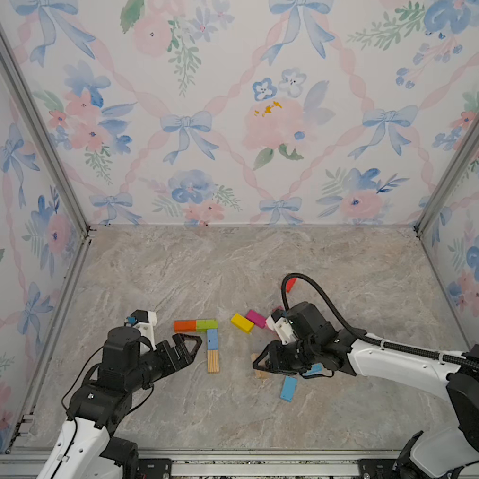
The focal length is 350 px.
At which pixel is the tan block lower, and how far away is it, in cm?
(213, 355), 92.3 cm
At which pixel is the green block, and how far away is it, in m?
(202, 325), 0.982 m
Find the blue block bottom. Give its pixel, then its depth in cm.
(291, 385), 88.4 cm
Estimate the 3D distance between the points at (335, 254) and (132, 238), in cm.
68.7
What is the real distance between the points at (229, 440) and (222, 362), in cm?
18.8
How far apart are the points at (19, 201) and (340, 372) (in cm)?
86.9
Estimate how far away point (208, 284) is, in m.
1.087
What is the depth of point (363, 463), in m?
0.776
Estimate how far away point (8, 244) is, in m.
0.864
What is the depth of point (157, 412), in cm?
85.0
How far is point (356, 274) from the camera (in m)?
1.117
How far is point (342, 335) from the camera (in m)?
0.674
